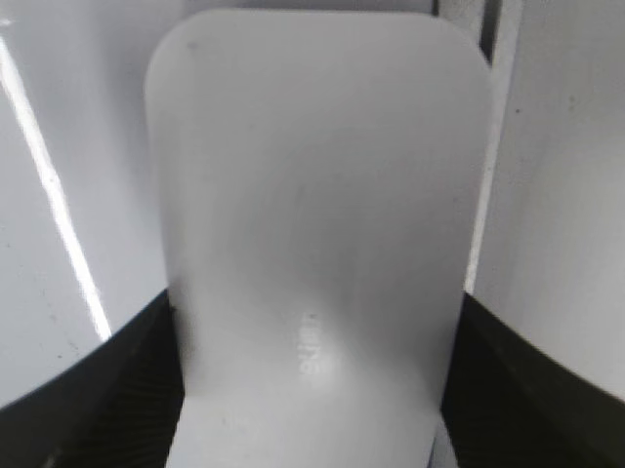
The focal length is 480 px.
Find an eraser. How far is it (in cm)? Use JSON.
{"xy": [317, 195], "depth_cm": 9.7}
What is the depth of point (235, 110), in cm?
9.1
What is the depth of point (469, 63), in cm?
8.6
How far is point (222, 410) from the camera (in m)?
0.121
